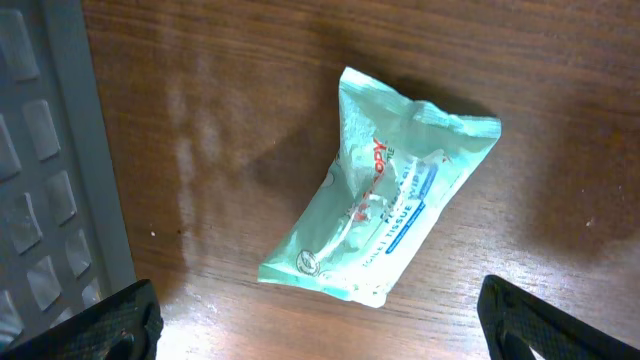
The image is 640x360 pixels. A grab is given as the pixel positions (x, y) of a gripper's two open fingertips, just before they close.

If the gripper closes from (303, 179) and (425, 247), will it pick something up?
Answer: Yes

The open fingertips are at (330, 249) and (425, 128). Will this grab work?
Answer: No

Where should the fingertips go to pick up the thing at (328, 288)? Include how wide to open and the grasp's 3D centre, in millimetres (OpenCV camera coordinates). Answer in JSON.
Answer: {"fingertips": [[292, 184], [448, 216]], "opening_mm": 87, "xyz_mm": [26, 11, 178]}

